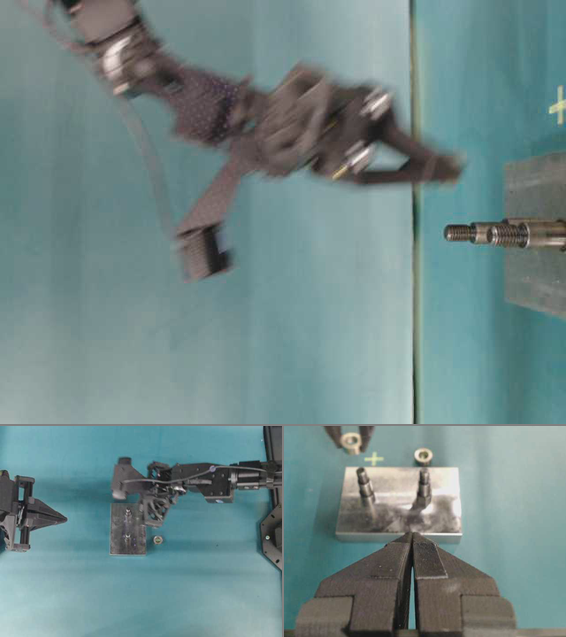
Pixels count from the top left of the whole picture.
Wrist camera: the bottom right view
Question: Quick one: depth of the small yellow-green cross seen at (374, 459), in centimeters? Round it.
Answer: It's 38cm away.

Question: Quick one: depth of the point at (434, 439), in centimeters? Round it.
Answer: It's 40cm away.

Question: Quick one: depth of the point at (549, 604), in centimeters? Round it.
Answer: It's 29cm away.

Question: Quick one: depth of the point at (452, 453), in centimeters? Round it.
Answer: It's 38cm away.

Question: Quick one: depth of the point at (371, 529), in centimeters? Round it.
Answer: It's 31cm away.

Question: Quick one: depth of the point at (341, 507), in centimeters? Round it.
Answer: It's 32cm away.

